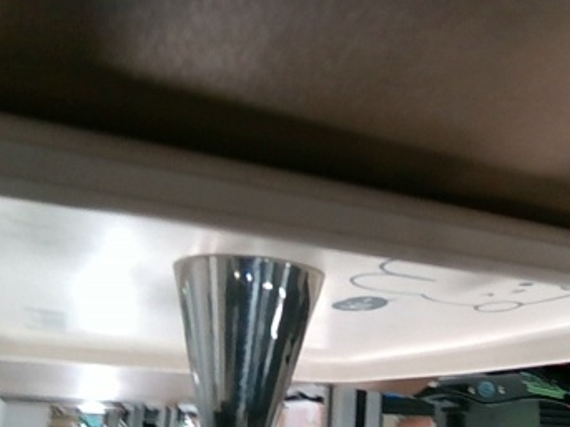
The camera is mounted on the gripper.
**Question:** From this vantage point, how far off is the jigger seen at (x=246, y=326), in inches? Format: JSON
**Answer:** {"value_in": 6.4}

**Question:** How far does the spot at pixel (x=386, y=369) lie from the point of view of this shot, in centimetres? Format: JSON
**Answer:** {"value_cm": 34.9}

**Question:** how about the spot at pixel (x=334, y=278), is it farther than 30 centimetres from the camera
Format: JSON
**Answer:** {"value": false}

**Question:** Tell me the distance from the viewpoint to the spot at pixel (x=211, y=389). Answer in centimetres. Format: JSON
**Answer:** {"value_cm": 16.4}

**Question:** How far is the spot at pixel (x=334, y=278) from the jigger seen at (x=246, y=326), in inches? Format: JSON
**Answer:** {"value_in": 1.2}

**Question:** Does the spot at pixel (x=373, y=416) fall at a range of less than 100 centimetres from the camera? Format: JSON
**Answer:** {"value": true}

